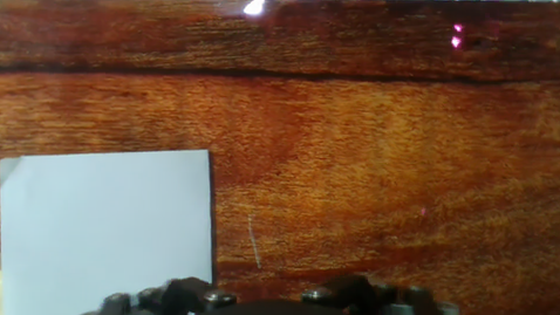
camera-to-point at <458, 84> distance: 42.6 centimetres
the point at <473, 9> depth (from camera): 42.4 centimetres
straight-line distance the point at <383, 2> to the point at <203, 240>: 24.0 centimetres
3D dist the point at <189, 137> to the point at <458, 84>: 22.1 centimetres
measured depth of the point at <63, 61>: 42.1 centimetres
